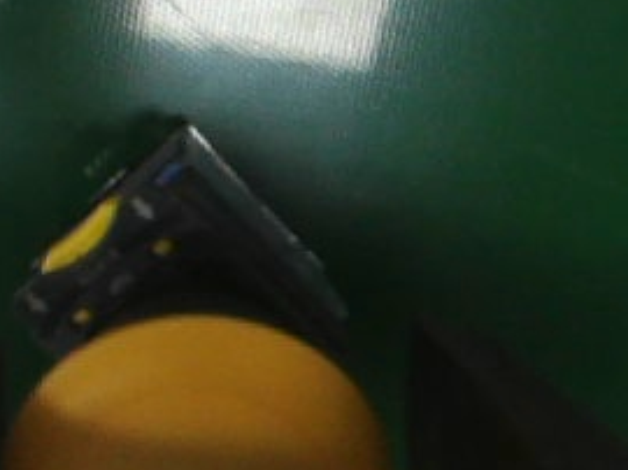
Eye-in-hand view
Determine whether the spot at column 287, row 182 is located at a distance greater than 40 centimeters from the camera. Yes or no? no
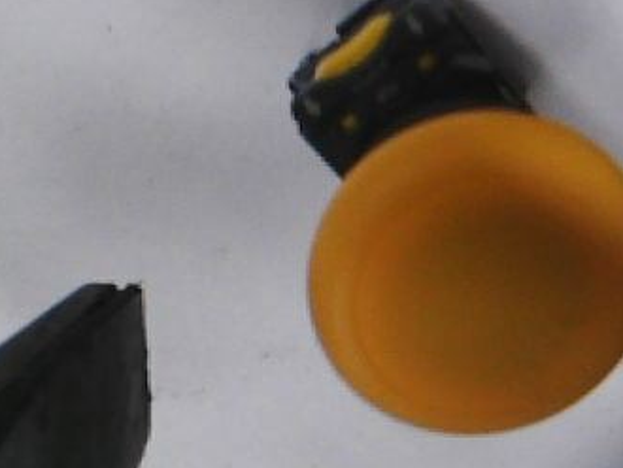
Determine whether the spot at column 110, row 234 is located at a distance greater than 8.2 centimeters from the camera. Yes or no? yes
